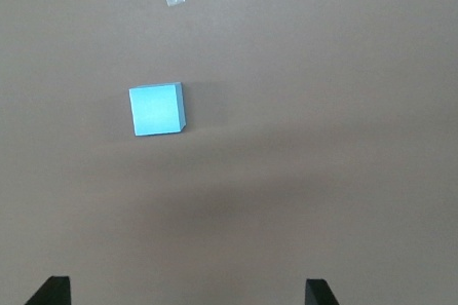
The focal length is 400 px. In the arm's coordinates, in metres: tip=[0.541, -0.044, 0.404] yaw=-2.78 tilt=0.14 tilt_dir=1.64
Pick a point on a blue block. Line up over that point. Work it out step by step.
Blue block: at (157, 105)
Spot straight below the gripper: (219, 114)
Gap right in the picture ~ -0.078 m
Gap up in the picture ~ 0.022 m
Picture right, in the arm's axes = (cos(yaw), sin(yaw)) = (cos(-2.78), sin(-2.78)) = (-0.935, -0.354)
Picture up, in the arm's axes = (-sin(yaw), cos(yaw)) = (0.354, -0.935)
Move = gap right * picture right + gap up * picture up = -0.078 * (-0.935, -0.354) + 0.022 * (0.354, -0.935) = (0.081, 0.007) m
Goal = tip + move = (0.541, -0.044) + (0.081, 0.007) = (0.622, -0.037) m
Distance to move = sqrt(0.081**2 + 0.007**2) = 0.081 m
Lined up to begin with (within 0.02 m)? 0.081 >= 0.02, so no
